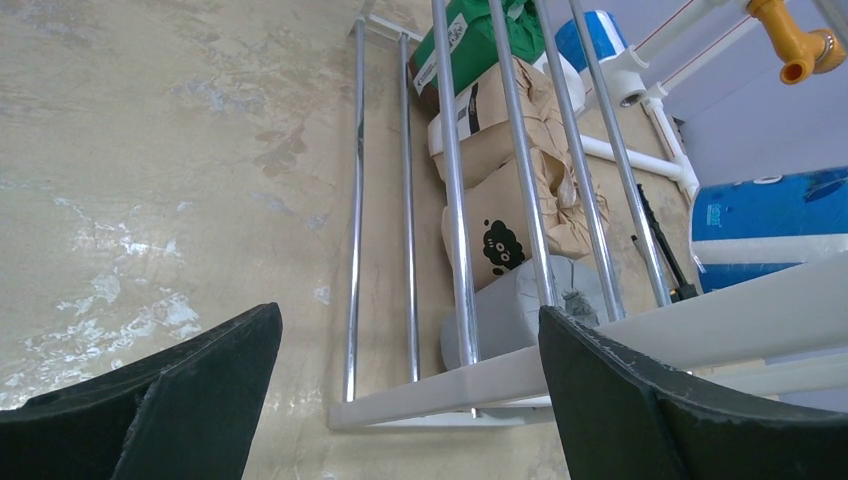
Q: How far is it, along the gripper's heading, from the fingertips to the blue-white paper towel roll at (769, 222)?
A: 147mm
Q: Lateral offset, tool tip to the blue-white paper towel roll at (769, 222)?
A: 266mm right
